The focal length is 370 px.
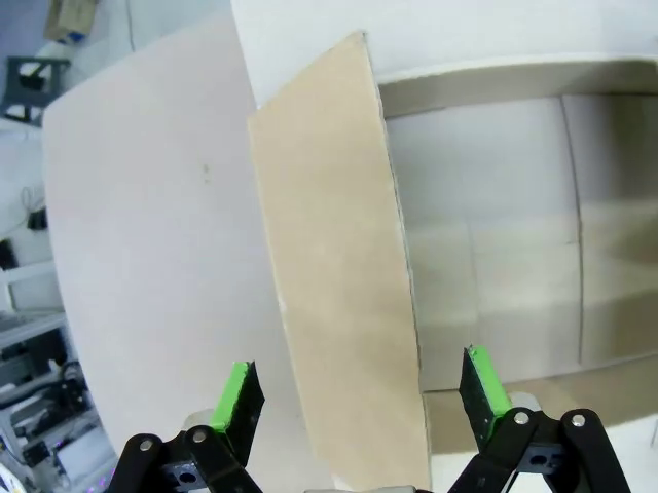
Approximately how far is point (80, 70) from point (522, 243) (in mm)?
2147

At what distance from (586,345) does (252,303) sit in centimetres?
32.7

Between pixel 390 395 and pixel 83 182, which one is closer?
pixel 390 395

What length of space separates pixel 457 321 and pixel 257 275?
193mm

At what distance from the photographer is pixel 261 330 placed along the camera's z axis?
0.37 metres

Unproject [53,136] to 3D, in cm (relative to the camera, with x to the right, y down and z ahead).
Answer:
(-41.4, -17.5, 43.4)

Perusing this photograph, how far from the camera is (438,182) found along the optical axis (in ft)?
0.98

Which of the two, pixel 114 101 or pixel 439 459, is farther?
pixel 114 101

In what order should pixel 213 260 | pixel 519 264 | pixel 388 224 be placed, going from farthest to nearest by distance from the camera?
1. pixel 213 260
2. pixel 519 264
3. pixel 388 224

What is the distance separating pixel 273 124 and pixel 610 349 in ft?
1.13

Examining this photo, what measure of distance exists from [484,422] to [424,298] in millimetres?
218

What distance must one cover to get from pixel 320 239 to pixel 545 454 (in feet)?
0.45

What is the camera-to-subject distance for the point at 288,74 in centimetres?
21.6

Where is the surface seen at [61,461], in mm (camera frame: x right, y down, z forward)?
(-1419, 1111, 1378)

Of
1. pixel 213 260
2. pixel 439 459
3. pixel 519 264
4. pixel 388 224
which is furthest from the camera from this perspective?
pixel 213 260

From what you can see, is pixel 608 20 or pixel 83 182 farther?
pixel 83 182

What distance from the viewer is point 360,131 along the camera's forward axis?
5.60 inches

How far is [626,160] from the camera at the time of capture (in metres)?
0.24

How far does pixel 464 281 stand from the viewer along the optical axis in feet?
1.00

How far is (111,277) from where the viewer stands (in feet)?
1.40

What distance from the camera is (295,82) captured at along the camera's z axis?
6.90 inches

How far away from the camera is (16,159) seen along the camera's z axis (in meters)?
1.82

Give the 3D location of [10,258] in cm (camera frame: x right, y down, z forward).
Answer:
(-227.4, 4.4, 197.1)
